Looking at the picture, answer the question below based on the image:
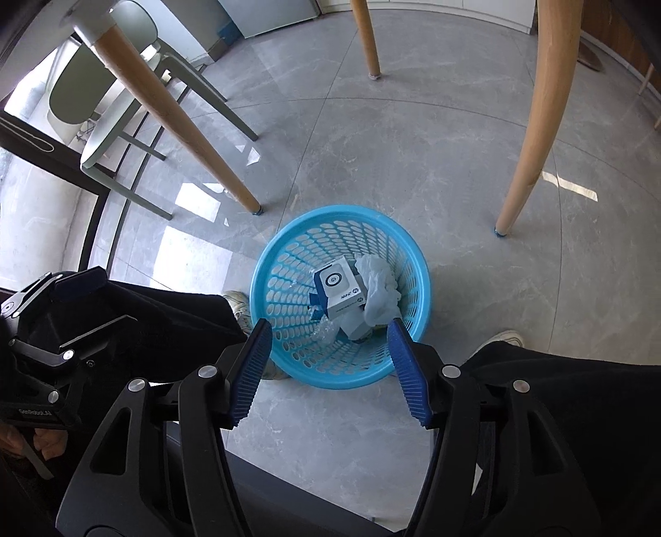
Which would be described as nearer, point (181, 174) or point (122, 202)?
point (181, 174)

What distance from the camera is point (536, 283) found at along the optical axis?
460 mm

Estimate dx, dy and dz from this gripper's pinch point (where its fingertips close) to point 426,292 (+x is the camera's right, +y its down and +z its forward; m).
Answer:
(0.125, 0.005, 0.183)

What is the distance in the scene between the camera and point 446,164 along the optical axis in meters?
0.589

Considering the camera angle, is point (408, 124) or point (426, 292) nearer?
point (426, 292)

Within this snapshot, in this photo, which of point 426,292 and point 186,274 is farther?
point 186,274

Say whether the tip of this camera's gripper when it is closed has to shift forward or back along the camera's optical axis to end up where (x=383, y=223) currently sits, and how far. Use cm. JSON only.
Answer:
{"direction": "forward", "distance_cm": 21.7}

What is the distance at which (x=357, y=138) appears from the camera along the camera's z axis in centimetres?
68.1

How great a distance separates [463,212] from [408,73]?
22.04 inches

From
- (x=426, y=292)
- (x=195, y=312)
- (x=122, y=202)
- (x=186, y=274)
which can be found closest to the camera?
(x=426, y=292)

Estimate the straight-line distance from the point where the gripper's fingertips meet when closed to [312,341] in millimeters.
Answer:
353

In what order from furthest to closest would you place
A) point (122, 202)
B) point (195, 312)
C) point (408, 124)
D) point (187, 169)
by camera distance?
point (122, 202) → point (187, 169) → point (408, 124) → point (195, 312)

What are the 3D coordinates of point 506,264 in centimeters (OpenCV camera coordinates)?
(41.8, 0.8, 49.6)

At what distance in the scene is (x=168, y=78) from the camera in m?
1.228

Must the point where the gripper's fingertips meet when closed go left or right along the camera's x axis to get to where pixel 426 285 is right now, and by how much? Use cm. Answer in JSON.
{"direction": "right", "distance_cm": 12.6}

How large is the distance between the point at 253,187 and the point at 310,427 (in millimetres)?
712

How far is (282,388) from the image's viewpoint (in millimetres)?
592

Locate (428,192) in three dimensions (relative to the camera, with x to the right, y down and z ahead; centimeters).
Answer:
(25.0, -17.2, 58.9)

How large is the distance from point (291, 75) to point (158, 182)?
75.9cm

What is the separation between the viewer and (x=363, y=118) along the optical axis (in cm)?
69.1

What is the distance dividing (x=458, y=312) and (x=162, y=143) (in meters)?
1.477

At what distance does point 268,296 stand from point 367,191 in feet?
1.258

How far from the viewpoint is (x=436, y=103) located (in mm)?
633

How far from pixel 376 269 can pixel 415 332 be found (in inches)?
6.16

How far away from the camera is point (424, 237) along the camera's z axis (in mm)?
571

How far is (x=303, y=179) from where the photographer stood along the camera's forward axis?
0.701 m

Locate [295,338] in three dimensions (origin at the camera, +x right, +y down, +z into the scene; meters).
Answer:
(-0.059, 0.136, 0.431)
